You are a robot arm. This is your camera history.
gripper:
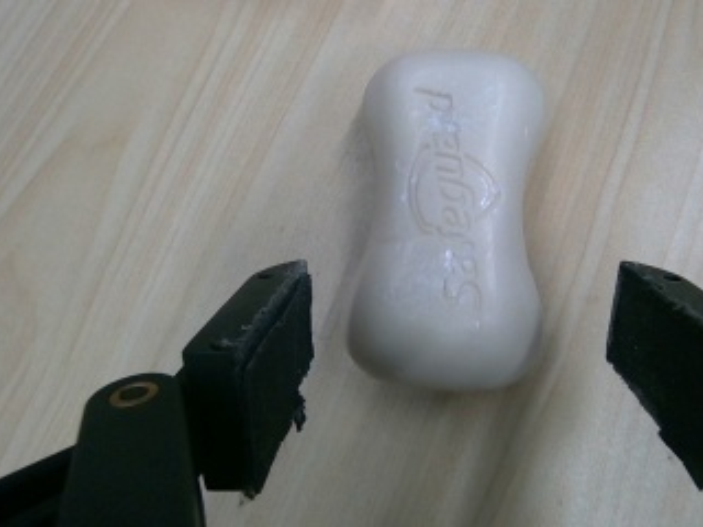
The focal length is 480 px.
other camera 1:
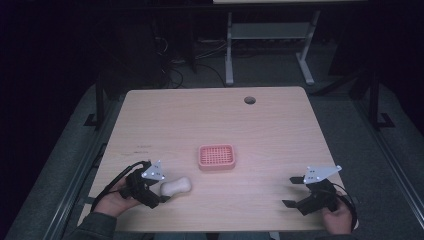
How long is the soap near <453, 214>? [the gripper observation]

About 8.9 centimetres, I think.

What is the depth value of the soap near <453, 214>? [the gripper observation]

That's 11.6 centimetres.

